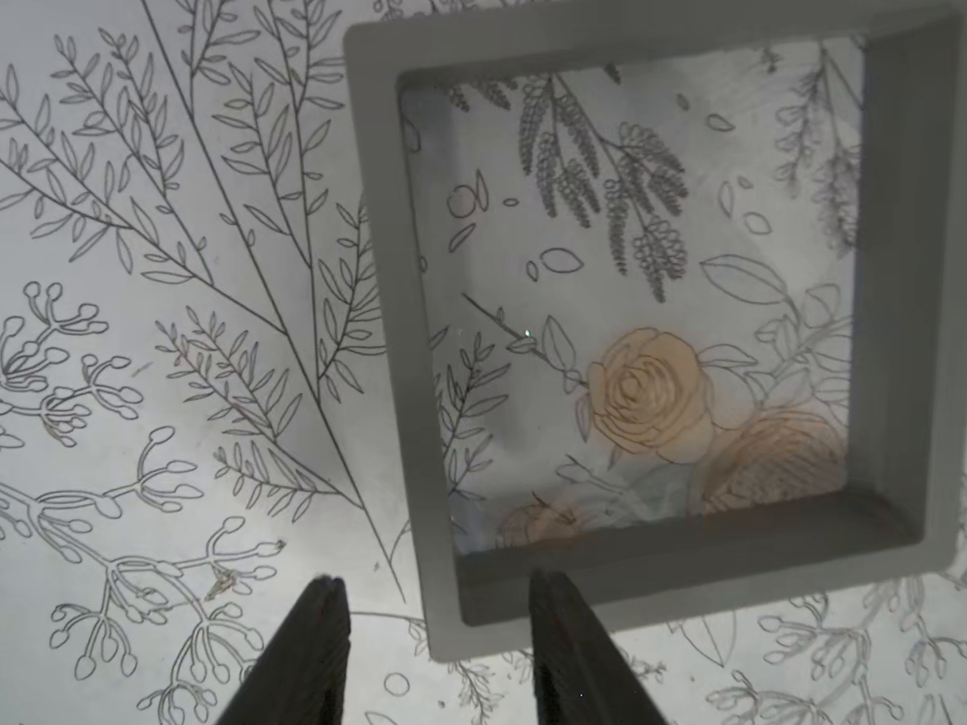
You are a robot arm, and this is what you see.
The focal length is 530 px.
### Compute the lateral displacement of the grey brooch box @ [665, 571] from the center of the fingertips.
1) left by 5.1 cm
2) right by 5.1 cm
2)

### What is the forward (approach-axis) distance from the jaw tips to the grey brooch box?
1.4 cm.

